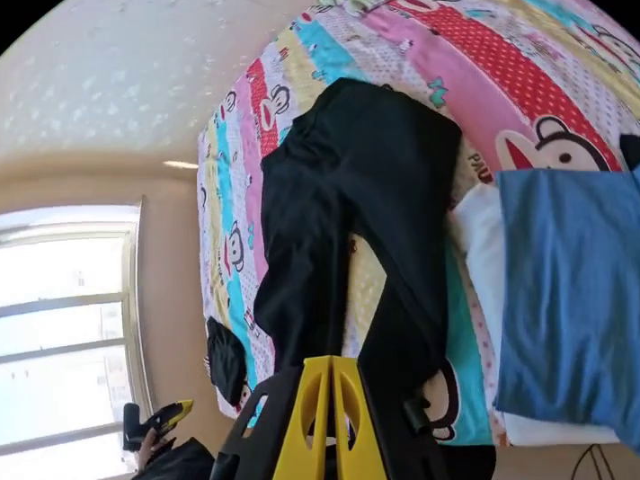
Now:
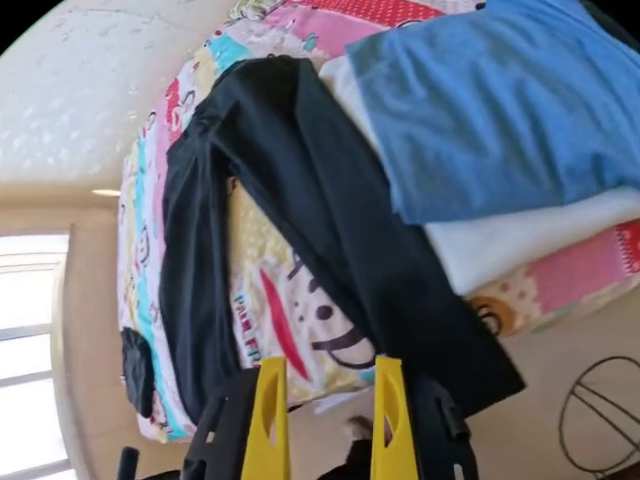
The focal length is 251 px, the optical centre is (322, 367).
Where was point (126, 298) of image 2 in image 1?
[213, 290]
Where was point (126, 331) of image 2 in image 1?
[214, 322]
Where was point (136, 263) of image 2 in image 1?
[225, 261]
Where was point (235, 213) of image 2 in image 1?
[358, 275]
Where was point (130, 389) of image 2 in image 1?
[218, 377]
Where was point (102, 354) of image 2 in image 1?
[177, 327]
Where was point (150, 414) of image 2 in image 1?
[237, 402]
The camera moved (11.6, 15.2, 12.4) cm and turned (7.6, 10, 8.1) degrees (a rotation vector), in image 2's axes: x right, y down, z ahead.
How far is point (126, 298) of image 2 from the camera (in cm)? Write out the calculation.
In image 1: (213, 290)
Lens distortion: too large to triangulate
Depth ≈ 83.2 cm
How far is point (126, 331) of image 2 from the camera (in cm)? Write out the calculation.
In image 1: (214, 322)
Lens distortion: too large to triangulate
Depth ≈ 78.6 cm
